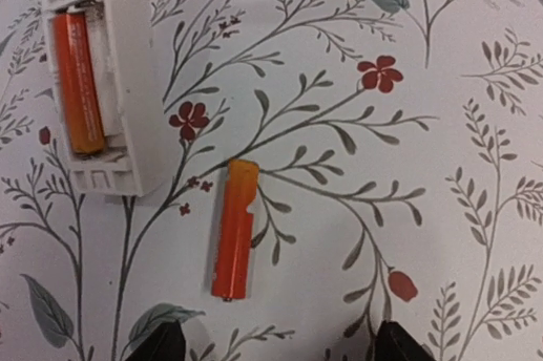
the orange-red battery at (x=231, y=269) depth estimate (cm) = 10.2
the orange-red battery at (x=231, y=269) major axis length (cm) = 4.4
